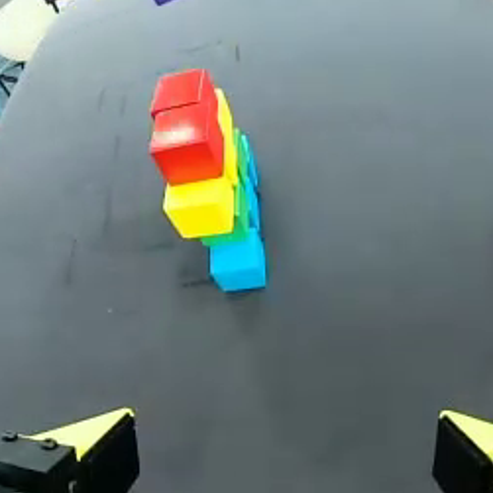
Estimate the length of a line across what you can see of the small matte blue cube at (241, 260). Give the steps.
Real size ≈ 3.3 cm
Endpoints: (211, 266), (264, 257)
Size in pixels = √((264 - 211)² + (266 - 257)²) = 54 px
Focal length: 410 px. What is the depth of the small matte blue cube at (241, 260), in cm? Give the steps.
Depth = focal length · real size / size in pixels = 410 · 3.3 / 54 = 25.1 cm
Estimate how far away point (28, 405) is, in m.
0.260
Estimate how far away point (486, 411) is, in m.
0.219
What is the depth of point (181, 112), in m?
0.200
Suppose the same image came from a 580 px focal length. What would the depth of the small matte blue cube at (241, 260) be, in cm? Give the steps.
Depth = focal length · real size / size in pixels = 580 · 3.3 / 54 = 35.4 cm
